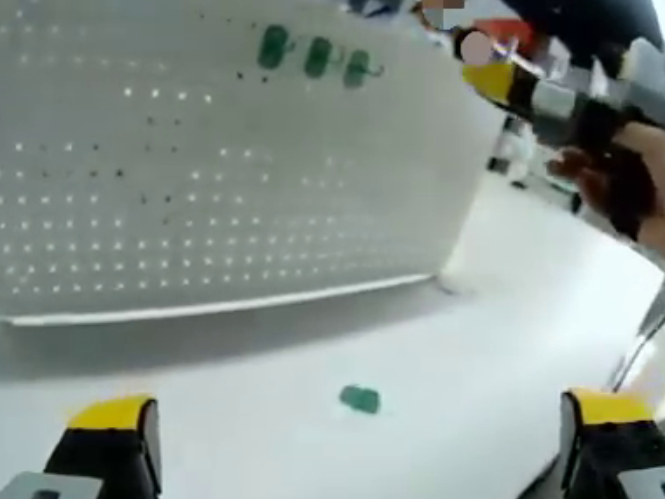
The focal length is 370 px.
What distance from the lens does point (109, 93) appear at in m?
0.258

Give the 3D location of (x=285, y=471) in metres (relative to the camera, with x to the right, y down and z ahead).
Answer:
(-0.045, 0.199, 0.288)

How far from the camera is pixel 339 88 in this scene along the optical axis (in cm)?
37.5

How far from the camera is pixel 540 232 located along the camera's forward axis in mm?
1182

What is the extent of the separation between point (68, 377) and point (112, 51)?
308 mm

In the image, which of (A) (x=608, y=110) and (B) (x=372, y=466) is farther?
(B) (x=372, y=466)

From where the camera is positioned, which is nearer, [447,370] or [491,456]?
[491,456]

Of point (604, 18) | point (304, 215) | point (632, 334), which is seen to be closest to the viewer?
point (304, 215)

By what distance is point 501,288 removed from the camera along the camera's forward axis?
71.2 cm

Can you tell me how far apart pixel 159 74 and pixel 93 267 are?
208mm

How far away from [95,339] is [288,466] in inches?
9.74

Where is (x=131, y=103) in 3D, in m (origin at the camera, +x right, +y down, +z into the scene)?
(-0.179, -0.124, 0.275)

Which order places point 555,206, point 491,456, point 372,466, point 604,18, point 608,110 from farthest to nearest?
point 604,18 > point 555,206 > point 491,456 > point 372,466 > point 608,110

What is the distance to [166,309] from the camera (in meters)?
0.413

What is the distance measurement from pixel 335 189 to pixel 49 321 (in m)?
0.387

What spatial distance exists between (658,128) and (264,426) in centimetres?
41.3

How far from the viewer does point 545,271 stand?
866 mm

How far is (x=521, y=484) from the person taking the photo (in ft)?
1.004

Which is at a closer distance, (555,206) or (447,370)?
(447,370)

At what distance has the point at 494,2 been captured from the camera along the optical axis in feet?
10.713

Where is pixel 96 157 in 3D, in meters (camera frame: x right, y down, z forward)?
(-0.217, -0.079, 0.282)

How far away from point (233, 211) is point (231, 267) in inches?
2.95

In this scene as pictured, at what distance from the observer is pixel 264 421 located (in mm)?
333
